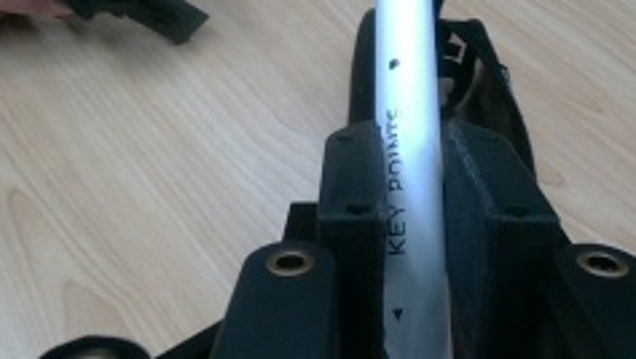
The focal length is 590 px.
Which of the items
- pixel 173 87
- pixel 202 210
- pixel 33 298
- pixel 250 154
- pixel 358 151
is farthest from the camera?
pixel 173 87

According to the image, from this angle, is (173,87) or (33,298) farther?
(173,87)

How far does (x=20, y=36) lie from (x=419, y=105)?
303 mm

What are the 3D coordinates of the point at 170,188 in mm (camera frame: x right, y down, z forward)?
(-70, 4, 286)

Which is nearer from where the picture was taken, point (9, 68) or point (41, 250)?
point (41, 250)

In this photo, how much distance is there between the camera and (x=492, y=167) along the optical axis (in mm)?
87

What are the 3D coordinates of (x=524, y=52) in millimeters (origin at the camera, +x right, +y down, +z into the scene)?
(132, -81, 360)

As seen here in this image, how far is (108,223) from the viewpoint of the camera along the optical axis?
27.4 cm

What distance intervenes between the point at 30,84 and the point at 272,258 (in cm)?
29.2

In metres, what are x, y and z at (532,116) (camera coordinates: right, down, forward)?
(0.124, -0.036, 0.328)

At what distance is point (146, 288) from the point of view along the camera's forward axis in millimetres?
257

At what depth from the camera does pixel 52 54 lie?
333mm

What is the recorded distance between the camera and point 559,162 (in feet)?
1.016

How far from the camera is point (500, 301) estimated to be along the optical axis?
3.07 inches

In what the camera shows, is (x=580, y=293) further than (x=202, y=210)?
No

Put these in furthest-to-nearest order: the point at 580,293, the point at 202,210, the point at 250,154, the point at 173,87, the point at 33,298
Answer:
the point at 173,87
the point at 250,154
the point at 202,210
the point at 33,298
the point at 580,293

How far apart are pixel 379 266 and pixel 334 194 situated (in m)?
0.012

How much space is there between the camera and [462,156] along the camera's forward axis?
9.2cm

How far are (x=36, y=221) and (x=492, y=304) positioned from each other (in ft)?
0.806

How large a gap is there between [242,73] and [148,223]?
106 millimetres

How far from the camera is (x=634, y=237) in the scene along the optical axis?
0.285m

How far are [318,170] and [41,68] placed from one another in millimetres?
165

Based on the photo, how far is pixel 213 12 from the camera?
0.363 metres
